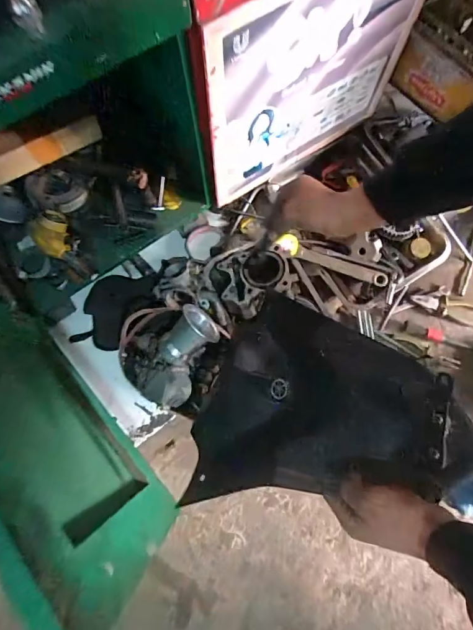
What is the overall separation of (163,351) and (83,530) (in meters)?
0.25

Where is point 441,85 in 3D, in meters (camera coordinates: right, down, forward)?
(0.357, -0.402, 0.638)

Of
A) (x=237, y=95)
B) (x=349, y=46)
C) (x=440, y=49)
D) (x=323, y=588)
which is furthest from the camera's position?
(x=323, y=588)

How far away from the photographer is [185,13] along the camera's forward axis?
13.35 inches

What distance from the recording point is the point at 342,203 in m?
0.43

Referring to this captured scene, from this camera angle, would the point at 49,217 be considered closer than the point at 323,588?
Yes

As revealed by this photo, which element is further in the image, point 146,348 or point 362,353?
point 146,348

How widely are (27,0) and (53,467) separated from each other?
0.41 meters

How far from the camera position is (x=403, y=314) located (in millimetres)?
884

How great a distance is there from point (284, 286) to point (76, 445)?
0.39 m

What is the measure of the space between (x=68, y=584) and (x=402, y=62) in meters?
0.86

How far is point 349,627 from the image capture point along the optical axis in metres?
0.78

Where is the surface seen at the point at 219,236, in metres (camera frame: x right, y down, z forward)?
(-0.036, -0.169, 0.806)

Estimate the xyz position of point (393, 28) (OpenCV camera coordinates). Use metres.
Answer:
(0.243, -0.445, 0.555)

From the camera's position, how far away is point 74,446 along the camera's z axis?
19.68 inches

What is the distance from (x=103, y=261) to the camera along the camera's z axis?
709 mm

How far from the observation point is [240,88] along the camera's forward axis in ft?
1.58

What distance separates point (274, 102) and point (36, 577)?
0.58 meters

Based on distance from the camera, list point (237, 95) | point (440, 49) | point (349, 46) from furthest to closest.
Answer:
point (440, 49) > point (349, 46) > point (237, 95)

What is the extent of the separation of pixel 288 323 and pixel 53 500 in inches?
13.01

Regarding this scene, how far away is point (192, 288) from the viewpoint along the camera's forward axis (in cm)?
71.2

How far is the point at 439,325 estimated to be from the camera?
0.88 metres

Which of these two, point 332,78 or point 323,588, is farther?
point 323,588
